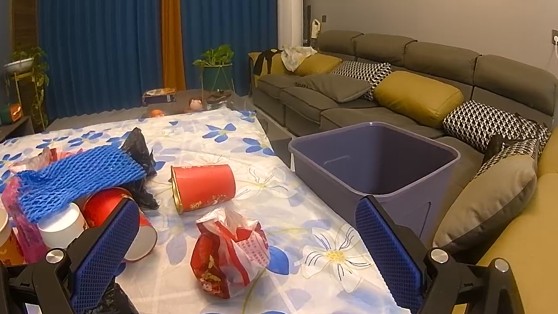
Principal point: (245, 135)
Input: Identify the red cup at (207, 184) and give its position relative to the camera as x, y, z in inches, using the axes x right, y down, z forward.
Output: (-2.0, 3.0, 13.8)
